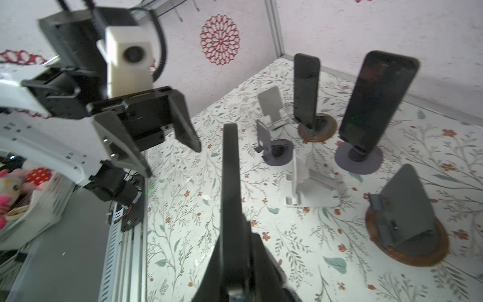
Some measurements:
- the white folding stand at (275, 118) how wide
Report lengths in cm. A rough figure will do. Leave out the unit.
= 6
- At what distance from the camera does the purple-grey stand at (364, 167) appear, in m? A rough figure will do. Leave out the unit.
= 0.34
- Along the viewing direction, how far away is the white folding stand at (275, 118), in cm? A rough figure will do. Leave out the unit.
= 50
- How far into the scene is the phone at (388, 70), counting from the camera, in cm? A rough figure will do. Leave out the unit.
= 24
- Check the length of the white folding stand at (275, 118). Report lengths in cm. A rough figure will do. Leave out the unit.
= 11
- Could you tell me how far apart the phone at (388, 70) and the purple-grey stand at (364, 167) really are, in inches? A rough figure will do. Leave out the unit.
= 7
